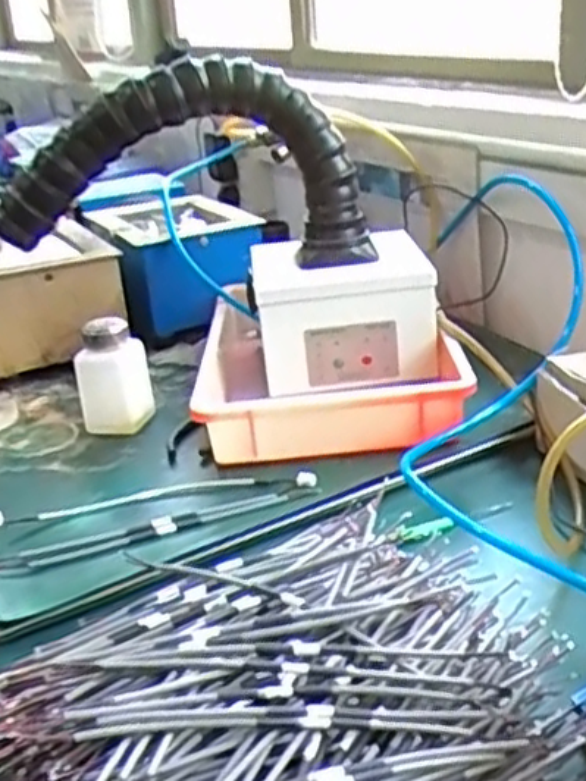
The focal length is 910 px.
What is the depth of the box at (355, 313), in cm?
94.9
